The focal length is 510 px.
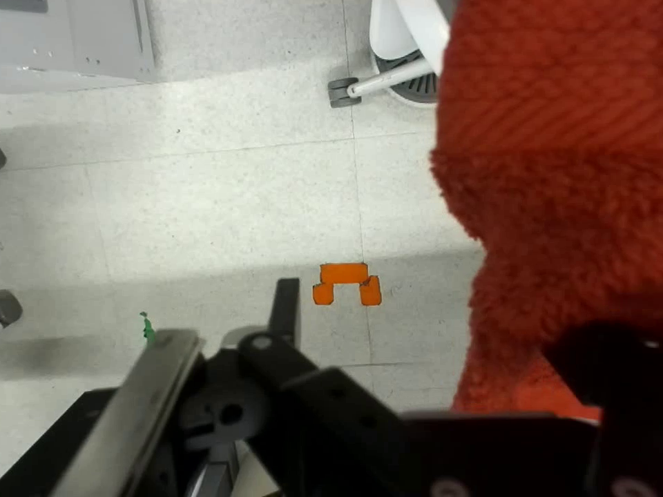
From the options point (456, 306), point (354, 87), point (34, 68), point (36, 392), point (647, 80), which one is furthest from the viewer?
point (36, 392)

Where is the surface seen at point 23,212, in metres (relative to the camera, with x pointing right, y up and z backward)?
(-0.719, 0.083, -1.187)

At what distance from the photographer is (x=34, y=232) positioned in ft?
3.934

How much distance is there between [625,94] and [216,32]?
3.473 ft

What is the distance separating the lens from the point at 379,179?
3.593 ft

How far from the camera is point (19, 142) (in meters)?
1.143

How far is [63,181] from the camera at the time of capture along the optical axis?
3.800 ft

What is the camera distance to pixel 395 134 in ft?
3.511

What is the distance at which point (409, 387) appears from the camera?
120.7cm

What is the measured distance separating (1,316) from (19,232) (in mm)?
204

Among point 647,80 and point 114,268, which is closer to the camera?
point 647,80

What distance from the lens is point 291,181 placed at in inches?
43.68

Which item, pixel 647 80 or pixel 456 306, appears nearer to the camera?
pixel 647 80

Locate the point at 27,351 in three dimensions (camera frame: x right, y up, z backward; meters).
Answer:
(-0.769, -0.262, -1.288)

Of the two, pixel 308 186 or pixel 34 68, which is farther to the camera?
pixel 308 186

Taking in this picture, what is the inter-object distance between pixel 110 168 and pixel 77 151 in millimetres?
80

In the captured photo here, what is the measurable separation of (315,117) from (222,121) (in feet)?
0.660

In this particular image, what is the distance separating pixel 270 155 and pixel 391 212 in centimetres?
29.1

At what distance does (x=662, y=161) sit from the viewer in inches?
4.51

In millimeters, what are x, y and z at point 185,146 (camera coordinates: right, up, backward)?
(-319, 223, -1108)

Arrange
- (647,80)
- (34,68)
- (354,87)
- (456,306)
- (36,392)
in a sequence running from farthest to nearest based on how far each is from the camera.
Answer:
1. (36,392)
2. (456,306)
3. (354,87)
4. (34,68)
5. (647,80)

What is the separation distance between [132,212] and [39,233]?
0.787ft

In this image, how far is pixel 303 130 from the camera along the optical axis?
107.9 cm
